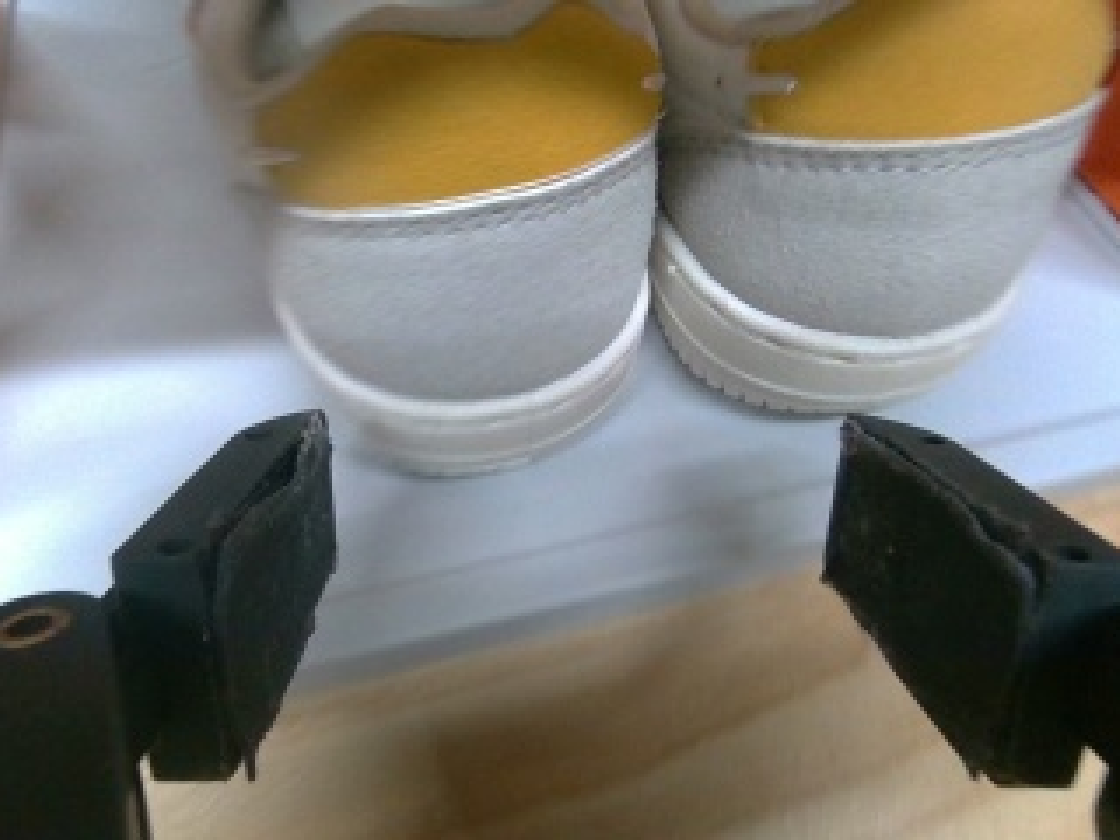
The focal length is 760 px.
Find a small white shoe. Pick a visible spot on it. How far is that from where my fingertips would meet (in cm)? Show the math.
Where the fingertips would meet: pixel (576, 470), depth ≈ 11.4 cm
Small white shoe: pixel (442, 124), depth ≈ 8.6 cm
Ahead = object depth − fingertip depth = 8.6 − 11.4 = -2.8 cm
Right of the fingertips ≈ -1.7 cm
Down from the fingertips ≈ -4.1 cm
Distance = √(ahead² + right² + down²) = √((-2.8)² + (-1.7)² + (-4.1)²) = 5.2 cm
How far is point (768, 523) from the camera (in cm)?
12.6
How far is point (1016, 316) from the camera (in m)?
0.146
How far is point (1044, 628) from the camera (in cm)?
6.4
